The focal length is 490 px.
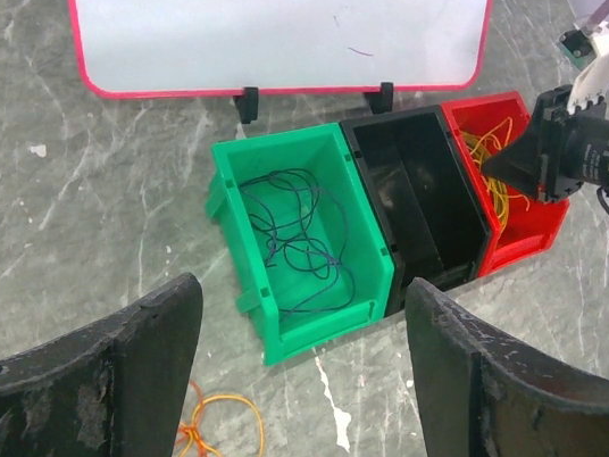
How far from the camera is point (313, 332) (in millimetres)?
413

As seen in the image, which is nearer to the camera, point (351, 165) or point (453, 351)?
point (453, 351)

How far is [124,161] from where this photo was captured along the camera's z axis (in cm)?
44.3

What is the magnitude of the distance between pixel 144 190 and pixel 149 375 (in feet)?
1.179

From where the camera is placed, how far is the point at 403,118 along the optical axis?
0.474 meters

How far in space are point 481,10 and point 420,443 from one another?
456mm

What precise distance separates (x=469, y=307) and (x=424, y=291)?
0.438m

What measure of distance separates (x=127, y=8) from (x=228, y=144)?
14.9 cm

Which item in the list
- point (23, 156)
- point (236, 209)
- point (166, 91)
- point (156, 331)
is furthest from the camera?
point (166, 91)

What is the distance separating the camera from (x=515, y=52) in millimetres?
678

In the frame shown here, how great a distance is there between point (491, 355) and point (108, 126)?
43.2 cm

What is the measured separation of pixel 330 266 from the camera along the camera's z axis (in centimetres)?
48.0

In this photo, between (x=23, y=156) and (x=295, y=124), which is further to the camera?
(x=295, y=124)

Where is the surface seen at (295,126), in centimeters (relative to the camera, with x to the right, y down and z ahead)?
(-0.8, -10.7, 51.6)

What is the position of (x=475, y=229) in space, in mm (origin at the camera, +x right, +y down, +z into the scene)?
(169, 1, 478)

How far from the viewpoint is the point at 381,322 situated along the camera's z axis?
19.22 inches

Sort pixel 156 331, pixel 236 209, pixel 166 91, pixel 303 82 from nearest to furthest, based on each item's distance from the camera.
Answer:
pixel 156 331
pixel 236 209
pixel 166 91
pixel 303 82

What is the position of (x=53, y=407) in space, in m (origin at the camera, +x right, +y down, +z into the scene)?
(-0.035, 0.025, 0.069)

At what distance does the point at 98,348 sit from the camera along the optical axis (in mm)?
89

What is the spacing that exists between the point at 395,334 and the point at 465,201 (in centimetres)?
15.0

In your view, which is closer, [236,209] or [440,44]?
[236,209]

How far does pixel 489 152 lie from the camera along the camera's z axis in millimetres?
581

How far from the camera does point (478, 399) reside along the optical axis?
0.080 m
